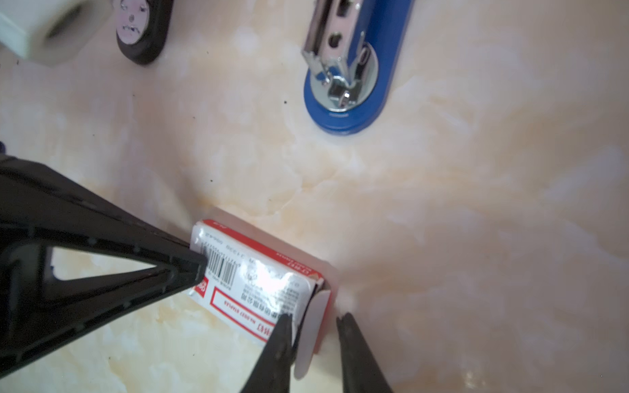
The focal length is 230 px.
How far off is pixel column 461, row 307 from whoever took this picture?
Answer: I'd estimate 0.089 m.
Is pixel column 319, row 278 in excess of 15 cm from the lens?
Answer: nope
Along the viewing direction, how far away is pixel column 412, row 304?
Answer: 0.094 m or so.
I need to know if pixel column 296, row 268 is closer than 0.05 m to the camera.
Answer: nope
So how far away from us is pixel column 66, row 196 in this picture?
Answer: It's 0.090 m away.
